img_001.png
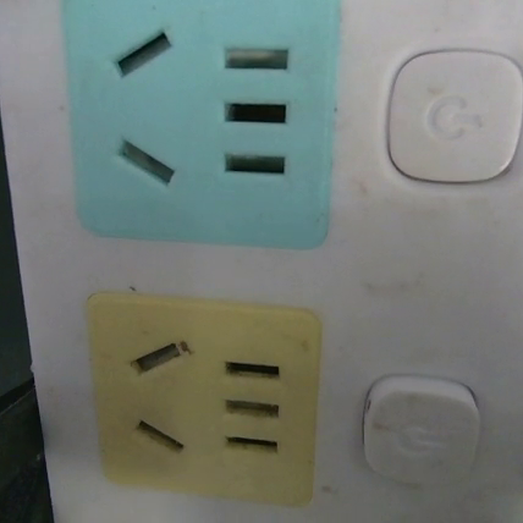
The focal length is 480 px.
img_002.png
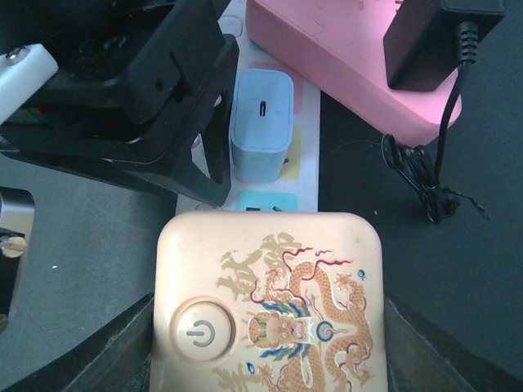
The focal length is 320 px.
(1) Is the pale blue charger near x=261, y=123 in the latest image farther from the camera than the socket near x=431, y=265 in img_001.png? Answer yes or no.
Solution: Yes.
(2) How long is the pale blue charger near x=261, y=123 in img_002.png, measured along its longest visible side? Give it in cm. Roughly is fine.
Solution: 6cm.
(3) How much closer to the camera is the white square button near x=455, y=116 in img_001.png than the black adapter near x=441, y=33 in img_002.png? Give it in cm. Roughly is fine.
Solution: 7cm.
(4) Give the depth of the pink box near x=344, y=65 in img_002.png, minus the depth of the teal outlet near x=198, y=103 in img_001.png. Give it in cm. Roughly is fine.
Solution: 11cm.
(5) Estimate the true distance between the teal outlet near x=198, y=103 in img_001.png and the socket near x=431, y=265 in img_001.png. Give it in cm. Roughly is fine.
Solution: 4cm.
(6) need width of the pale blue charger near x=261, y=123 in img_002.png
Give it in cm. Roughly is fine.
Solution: 3cm.
